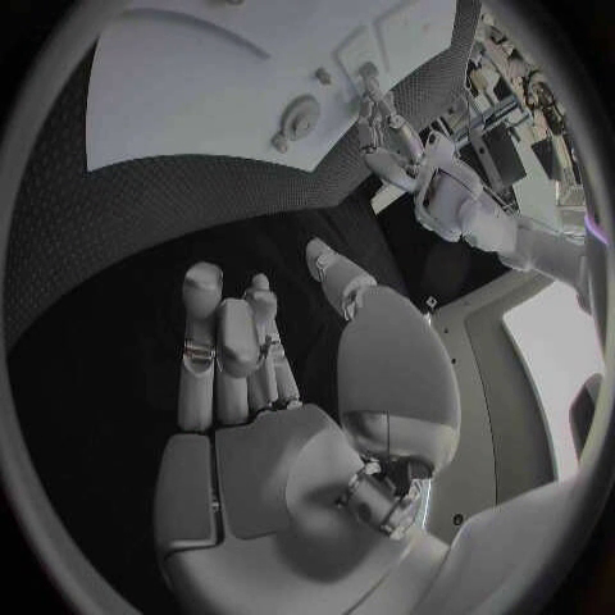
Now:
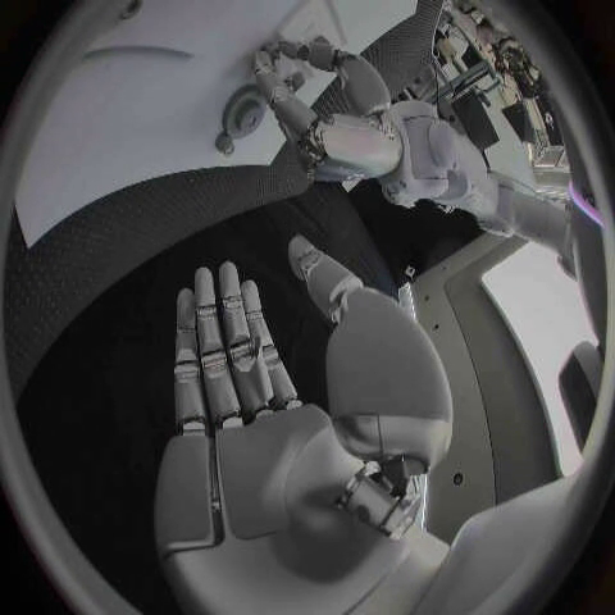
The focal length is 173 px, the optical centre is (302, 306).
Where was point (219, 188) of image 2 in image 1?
[266, 183]
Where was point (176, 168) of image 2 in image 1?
[235, 152]
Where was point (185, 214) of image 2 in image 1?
[233, 198]
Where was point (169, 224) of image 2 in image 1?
[218, 204]
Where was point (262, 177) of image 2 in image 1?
[302, 182]
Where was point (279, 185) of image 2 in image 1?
[316, 193]
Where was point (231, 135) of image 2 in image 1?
[286, 135]
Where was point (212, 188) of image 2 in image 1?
[259, 181]
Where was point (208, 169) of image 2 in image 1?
[260, 162]
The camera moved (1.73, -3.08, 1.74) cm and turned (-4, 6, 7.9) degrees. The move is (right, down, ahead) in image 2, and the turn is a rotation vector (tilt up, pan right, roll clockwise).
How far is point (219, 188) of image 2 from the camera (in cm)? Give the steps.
Match in image 1: (266, 183)
Lens distortion: too large to triangulate
Depth by eye ≈ 24.8 cm
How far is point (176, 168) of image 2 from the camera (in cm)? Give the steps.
Match in image 1: (235, 152)
Lens distortion: too large to triangulate
Depth by eye ≈ 14.0 cm
